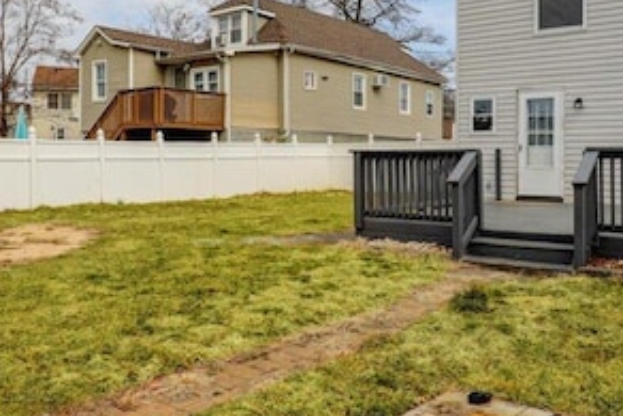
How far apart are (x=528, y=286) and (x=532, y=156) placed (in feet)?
20.9

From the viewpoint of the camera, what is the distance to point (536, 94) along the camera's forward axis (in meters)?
11.2

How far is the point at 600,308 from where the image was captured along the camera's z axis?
190 inches

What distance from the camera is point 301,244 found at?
800 cm

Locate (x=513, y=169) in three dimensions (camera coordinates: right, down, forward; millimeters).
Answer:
(3704, -733, 11497)

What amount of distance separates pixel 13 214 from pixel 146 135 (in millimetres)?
9070

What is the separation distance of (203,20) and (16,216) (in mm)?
25880

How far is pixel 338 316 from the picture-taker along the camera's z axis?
482 centimetres

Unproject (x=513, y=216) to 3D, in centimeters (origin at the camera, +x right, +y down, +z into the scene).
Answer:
(267, 9, 834)

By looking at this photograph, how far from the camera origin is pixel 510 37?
37.3 feet

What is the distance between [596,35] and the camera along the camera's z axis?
1044 centimetres

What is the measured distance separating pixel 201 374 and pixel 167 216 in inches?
346

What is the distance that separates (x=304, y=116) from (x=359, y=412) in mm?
19788

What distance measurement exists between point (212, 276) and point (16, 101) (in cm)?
2635

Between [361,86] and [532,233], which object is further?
[361,86]

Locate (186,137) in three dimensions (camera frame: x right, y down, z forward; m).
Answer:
(-4.26, -2.46, 21.49)

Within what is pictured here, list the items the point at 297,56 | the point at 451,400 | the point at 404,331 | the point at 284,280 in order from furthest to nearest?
the point at 297,56 → the point at 284,280 → the point at 404,331 → the point at 451,400

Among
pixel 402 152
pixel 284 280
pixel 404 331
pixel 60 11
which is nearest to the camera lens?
pixel 404 331

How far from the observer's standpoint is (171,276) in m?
6.25

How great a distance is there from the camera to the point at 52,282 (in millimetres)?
6031

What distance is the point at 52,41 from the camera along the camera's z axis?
89.6ft

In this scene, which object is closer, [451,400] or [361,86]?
[451,400]
